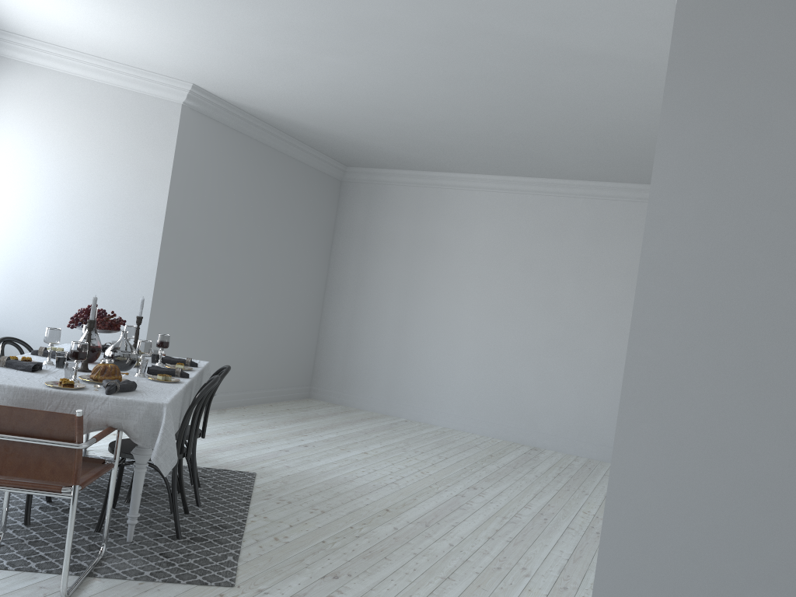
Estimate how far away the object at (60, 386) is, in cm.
339.0
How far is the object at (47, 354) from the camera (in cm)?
430.1
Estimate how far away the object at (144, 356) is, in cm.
407.7
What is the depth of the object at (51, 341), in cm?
401.9
